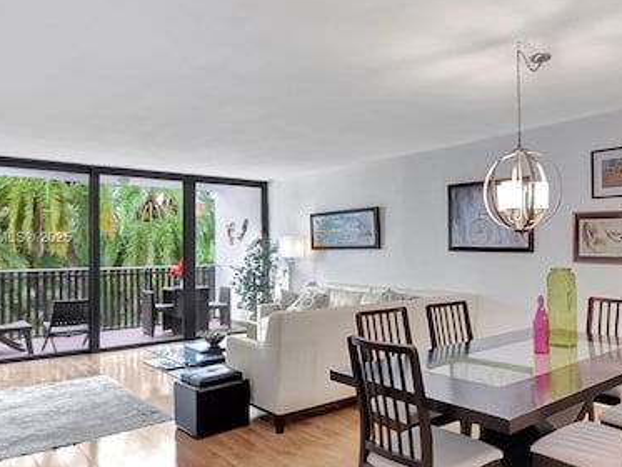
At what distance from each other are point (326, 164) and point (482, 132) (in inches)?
94.5

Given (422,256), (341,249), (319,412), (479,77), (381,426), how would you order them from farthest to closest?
(341,249), (422,256), (319,412), (479,77), (381,426)

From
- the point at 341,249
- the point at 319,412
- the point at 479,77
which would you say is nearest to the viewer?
the point at 479,77

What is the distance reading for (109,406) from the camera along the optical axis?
4.62 metres

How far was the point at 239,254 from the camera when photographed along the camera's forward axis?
27.2ft

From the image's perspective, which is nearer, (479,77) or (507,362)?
(507,362)

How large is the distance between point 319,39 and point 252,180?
563cm

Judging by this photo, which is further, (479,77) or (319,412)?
(319,412)

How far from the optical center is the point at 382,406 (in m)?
2.15

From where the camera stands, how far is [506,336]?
3.18m

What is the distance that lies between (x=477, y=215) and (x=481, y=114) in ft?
4.08

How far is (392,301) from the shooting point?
16.7ft

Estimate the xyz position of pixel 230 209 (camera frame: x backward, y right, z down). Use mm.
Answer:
(-8217, -1165, -363)

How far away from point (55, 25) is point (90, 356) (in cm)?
496

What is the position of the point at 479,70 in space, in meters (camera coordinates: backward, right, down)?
(-3.04, 1.02, -0.99)

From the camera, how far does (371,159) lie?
6232mm

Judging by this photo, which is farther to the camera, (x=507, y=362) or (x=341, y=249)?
(x=341, y=249)

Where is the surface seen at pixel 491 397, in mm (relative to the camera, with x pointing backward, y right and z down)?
(-1981, 718, 655)

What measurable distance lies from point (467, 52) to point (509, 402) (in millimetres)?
1859

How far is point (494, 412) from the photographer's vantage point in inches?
71.0

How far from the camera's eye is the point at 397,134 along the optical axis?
4.83m

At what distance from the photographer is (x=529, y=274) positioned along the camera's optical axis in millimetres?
4496

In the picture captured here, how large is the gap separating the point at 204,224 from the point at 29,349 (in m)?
2.56
